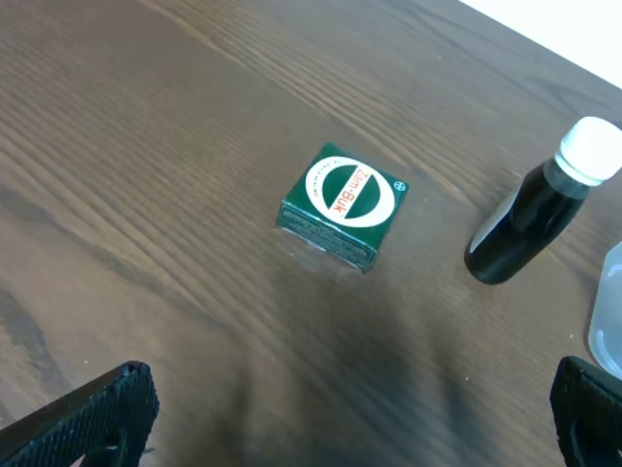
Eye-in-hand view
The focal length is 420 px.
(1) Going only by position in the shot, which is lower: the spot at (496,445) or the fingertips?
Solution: In the shot, the spot at (496,445) appears lower than the fingertips.
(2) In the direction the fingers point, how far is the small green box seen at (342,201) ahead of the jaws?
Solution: Around 16.3 cm to go.
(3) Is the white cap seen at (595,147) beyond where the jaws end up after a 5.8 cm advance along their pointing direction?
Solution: Yes.
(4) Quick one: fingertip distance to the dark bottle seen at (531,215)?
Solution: Close to 17.9 cm.
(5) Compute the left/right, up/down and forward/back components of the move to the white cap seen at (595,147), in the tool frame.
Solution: Measured from the fingertips in gripper coordinates, the white cap seen at (595,147) lies 12.2 cm right, 2.1 cm up and 13.0 cm forward.
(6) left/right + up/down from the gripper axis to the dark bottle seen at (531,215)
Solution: The alignment correction needed for the dark bottle seen at (531,215) in the gripper's own frame is 10.4 cm right and 2.1 cm down.
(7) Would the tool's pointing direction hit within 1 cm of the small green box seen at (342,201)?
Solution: No.
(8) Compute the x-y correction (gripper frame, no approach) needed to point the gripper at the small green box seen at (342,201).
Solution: It's 0.1 cm left and 2.1 cm down in the gripper's frame.
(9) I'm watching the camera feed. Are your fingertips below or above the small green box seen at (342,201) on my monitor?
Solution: In the image, the fingertips are below the small green box seen at (342,201).
